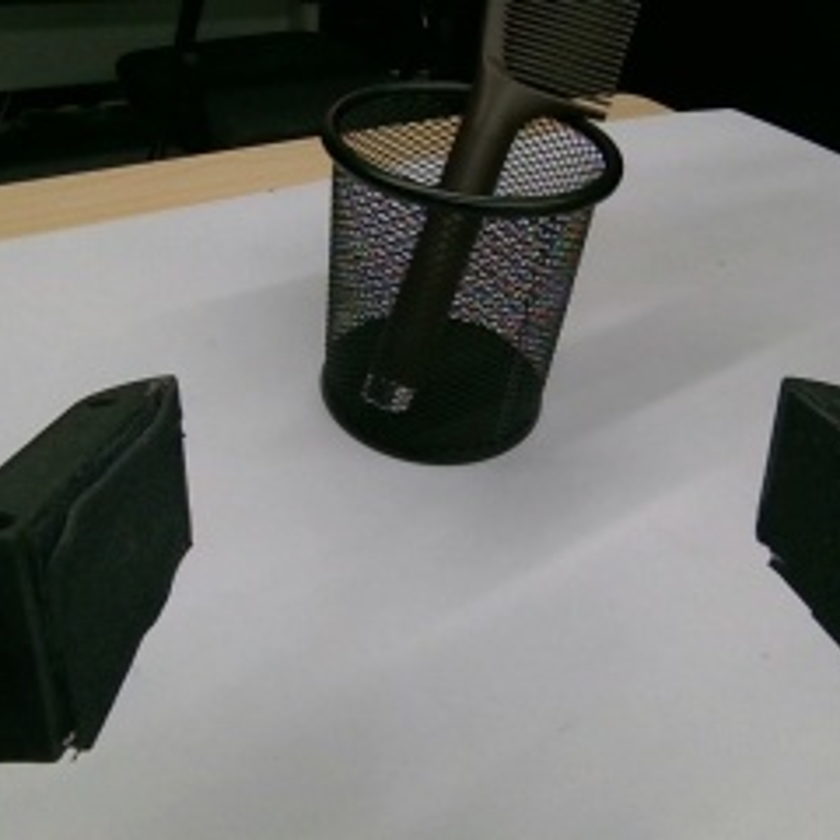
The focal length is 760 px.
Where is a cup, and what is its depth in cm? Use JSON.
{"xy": [467, 299], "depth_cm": 22.0}
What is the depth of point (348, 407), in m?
0.264
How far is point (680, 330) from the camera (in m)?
0.341
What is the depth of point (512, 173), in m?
0.265
